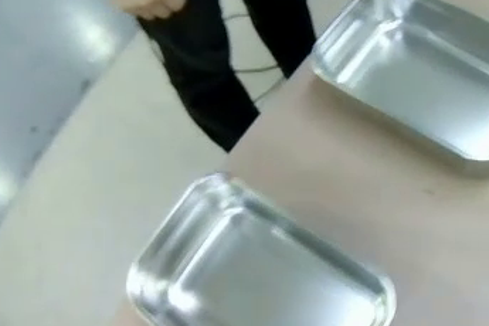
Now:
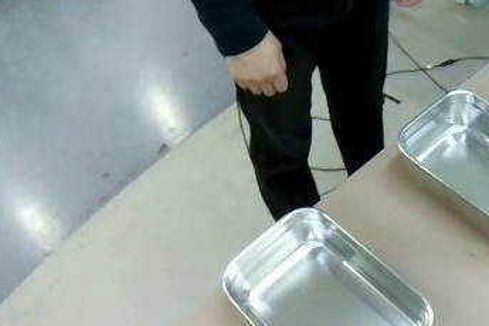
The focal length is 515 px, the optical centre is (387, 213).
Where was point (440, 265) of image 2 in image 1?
[392, 211]
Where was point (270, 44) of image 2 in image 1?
out of view
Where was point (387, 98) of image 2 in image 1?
out of view
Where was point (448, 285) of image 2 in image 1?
[406, 236]
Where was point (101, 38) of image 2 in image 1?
out of view
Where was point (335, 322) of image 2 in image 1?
[275, 307]
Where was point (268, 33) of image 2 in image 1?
out of view
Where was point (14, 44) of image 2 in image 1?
out of view
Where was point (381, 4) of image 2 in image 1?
out of view
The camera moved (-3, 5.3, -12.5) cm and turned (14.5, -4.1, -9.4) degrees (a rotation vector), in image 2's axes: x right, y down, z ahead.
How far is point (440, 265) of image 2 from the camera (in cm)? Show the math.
Match in image 1: (392, 211)
Lens distortion: small
Corrected for the turn = (392, 211) rotated by (-14.5, 4.1, 9.4) degrees = (419, 348)
Shift in y = 348 - 265 = 83 px
Pixels from centre = 348 - 213 = 135 px
Depth = (focal length · move down - pixels from centre · move ahead) / shift = (515 · 5.3 - 135 · (-12.5)) / 83 = (2729.5 - (-1687.5)) / 83 = 4417 / 83 = 53.2 cm
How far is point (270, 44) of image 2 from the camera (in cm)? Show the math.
Match in image 1: out of view, so can't triangulate
Depth by eye ≈ 77.1 cm
